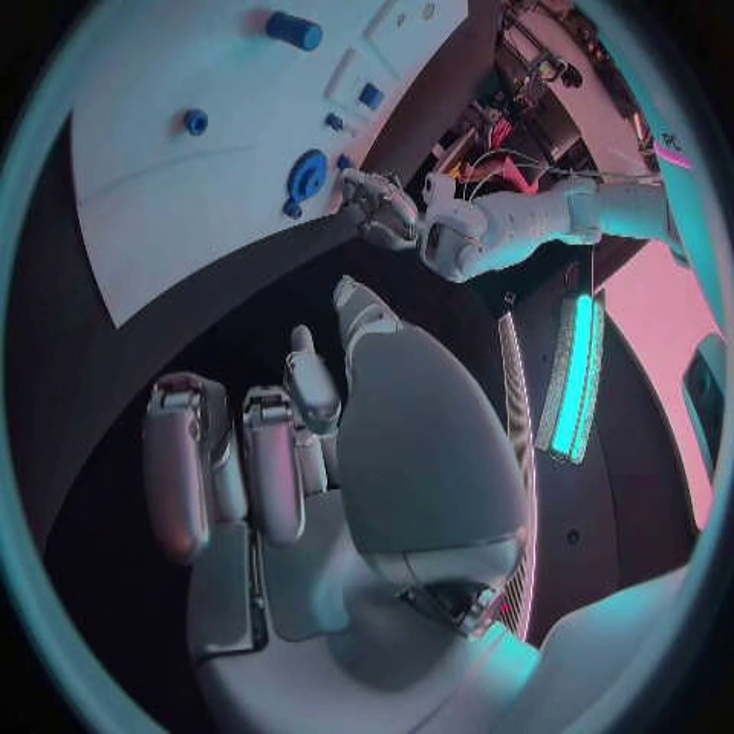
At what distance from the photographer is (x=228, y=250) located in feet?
0.685

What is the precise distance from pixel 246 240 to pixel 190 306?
10.1 cm

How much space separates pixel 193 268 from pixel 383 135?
13.71 inches

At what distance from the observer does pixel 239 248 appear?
0.740 feet

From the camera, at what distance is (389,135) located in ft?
0.961

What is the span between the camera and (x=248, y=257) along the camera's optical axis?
0.260m

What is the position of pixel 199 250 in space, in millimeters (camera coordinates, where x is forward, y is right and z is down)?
(165, -170, -99)

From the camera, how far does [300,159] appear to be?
0.640ft

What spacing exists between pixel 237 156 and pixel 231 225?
0.071m

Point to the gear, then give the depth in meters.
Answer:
(306, 173), 0.208 meters

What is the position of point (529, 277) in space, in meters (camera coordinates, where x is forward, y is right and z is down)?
(1.986, 2.115, -0.896)

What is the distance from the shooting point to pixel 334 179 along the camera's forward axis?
28.8 centimetres

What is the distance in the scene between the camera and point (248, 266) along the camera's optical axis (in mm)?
276

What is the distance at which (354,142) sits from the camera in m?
0.245

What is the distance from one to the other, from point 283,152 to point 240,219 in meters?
0.077
